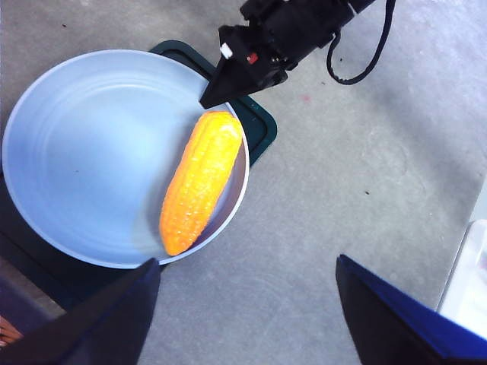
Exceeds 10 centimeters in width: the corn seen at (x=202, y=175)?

No

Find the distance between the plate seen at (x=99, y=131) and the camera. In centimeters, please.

32.9

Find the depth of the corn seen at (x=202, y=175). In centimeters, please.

29.0

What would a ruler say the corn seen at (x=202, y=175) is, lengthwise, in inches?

5.2

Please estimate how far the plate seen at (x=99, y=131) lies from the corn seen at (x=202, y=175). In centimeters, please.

11.8

